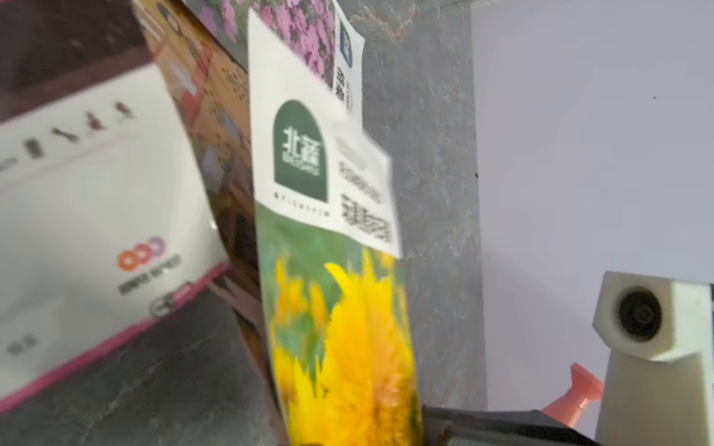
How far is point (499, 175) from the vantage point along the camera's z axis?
617 millimetres

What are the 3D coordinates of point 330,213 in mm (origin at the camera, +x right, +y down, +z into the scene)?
(-8, -2, 123)

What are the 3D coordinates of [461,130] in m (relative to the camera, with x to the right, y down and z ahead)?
(0.114, -0.099, 0.542)

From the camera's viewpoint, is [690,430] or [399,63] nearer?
[690,430]

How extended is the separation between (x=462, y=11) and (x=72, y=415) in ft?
1.880

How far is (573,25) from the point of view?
61.1cm

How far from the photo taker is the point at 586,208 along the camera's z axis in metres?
0.596

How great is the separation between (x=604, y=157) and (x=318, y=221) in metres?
0.568

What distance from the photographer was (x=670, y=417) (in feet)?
0.548

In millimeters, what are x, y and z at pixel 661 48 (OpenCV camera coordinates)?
(341, -188, 583)

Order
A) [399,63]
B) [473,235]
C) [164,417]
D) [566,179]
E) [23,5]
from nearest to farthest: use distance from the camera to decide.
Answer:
[23,5] → [164,417] → [399,63] → [473,235] → [566,179]

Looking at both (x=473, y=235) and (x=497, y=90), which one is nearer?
(x=473, y=235)

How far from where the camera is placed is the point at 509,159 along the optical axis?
617 mm

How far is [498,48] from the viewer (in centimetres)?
63.1

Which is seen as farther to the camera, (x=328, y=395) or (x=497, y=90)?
(x=497, y=90)

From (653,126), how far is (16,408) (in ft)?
2.145

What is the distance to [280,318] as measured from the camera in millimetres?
92

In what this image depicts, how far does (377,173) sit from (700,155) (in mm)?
554

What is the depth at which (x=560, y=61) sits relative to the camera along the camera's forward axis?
613 millimetres

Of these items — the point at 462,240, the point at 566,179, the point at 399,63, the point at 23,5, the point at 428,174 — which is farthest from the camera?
the point at 566,179

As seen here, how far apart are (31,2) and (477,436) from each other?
158 mm

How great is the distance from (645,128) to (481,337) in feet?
0.968

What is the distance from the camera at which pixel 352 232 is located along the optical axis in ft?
0.441
